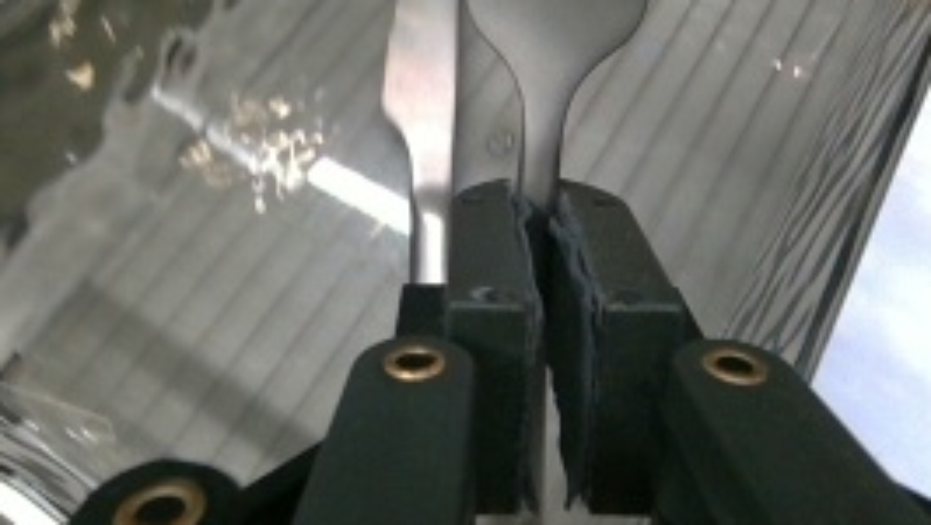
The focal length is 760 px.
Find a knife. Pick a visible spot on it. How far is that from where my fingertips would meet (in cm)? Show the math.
Where the fingertips would meet: pixel (514, 230), depth ≈ 11.2 cm
Knife: pixel (425, 12), depth ≈ 23.1 cm
Ahead = object depth - fingertip depth = 23.1 - 11.2 = 11.9 cm
Right of the fingertips ≈ -1.8 cm
Down from the fingertips ≈ -5.9 cm
Distance = sqrt(ahead^2 + right^2 + down^2) = sqrt(11.9^2 + (-1.8)^2 + (-5.9)^2) = 13.4 cm
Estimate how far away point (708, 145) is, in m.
0.211
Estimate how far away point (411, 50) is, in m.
0.225
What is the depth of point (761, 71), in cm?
22.1
